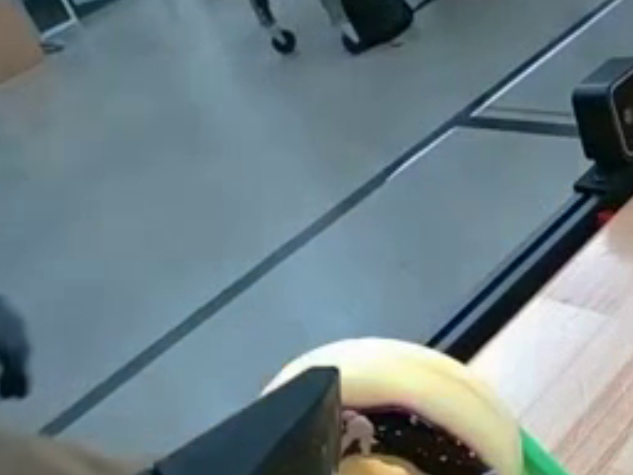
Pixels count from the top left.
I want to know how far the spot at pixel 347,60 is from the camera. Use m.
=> Maybe 3.48 meters.
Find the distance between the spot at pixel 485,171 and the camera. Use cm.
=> The spot at pixel 485,171 sits about 216 centimeters away.
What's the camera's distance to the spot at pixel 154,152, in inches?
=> I'd estimate 132 inches.
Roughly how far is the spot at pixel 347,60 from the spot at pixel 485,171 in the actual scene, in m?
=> Roughly 1.47 meters in a straight line.
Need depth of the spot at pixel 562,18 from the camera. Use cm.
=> It's roughly 298 centimeters from the lens.
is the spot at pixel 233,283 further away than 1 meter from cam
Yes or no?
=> yes
